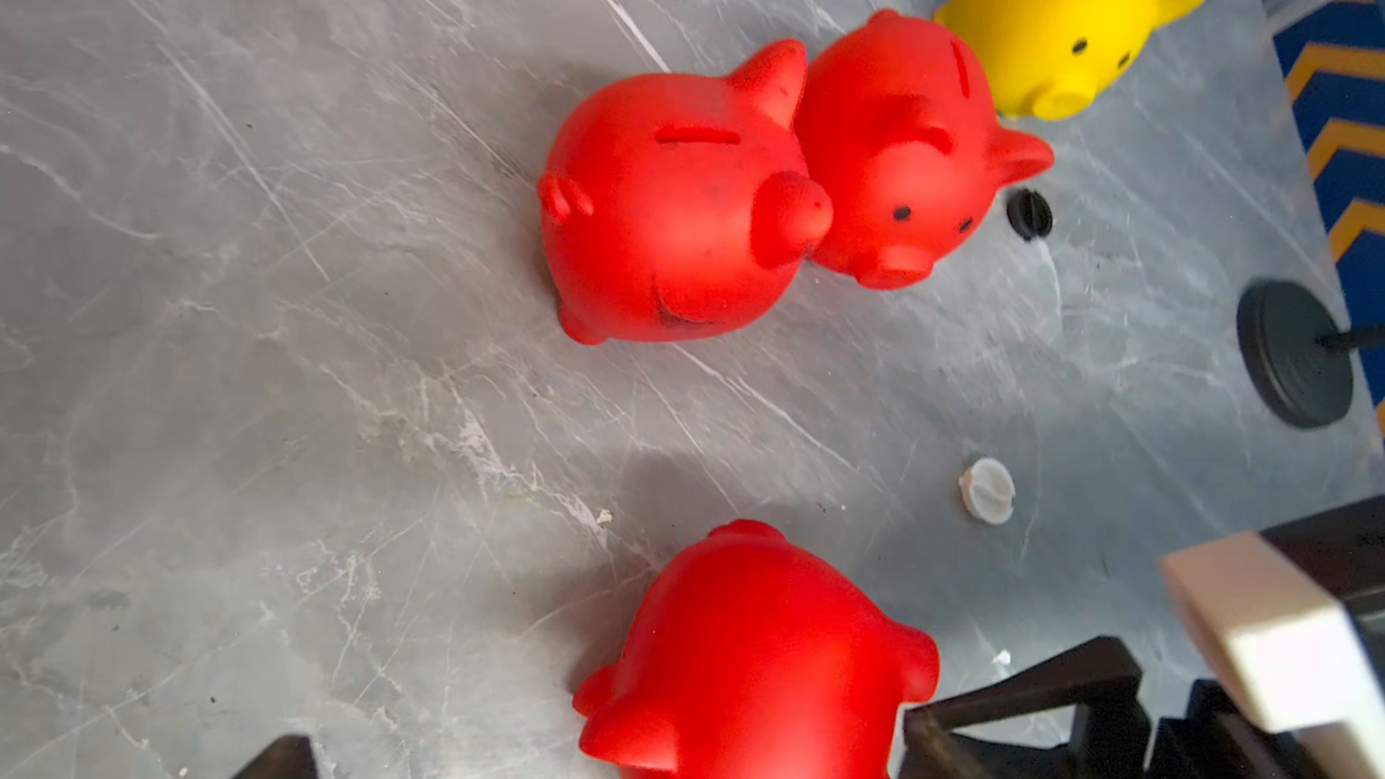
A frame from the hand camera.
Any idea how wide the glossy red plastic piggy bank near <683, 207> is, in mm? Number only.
98
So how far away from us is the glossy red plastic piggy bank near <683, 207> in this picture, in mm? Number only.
217
